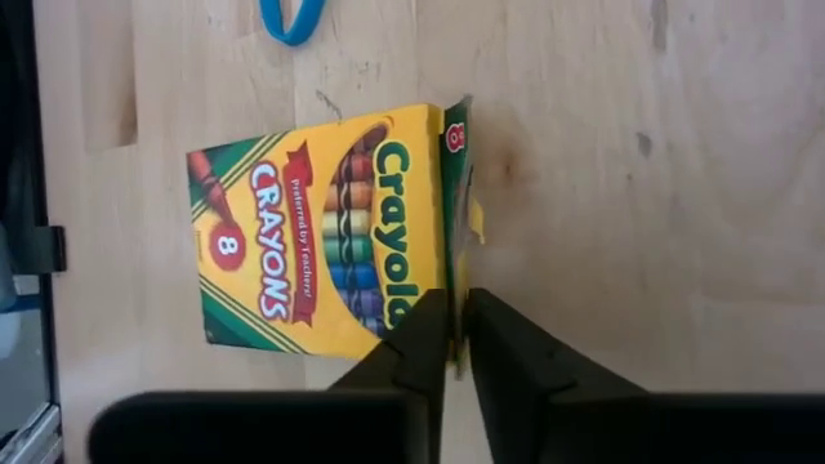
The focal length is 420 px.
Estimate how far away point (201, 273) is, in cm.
15.0
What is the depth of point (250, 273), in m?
0.14
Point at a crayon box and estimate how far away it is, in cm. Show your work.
Position in the image: (322, 199)
Opposite edges: (326, 124), (352, 357)
Size in the image = sqrt((352 - 326)^2 + (357 - 124)^2) = 234 px
Real size: about 6.7 cm
Depth = focal length * real size / size in the image = 420 * 6.7 / 234 = 12.0 cm
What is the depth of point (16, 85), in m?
0.23
